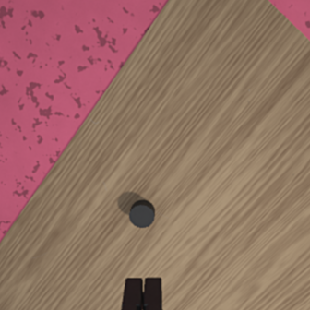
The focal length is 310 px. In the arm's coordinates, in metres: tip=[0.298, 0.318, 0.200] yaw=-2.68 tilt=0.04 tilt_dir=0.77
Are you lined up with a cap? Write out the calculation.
Cap: at (142, 213)
Where the gripper would land: (154, 194)
Error right in the image ≈ -0.012 m
Error up in the image ≈ -0.014 m
Image right, in the arm's axes = (cos(yaw), sin(yaw)) = (cos(-2.68), sin(-2.68)) = (-0.895, -0.445)
Image up, in the arm's axes = (-sin(yaw), cos(yaw)) = (0.445, -0.895)
Move = error right × image right + error up × image up = -0.012 × (-0.895, -0.445) + (-0.014) × (0.445, -0.895) = (0.005, 0.018) m
Target = tip + move = (0.298, 0.318) + (0.005, 0.018) = (0.303, 0.336) m
Length of the move = √(0.005² + 0.018²) = 0.019 m
Lined up (within 0.02 m)? 0.019 < 0.02, so yes
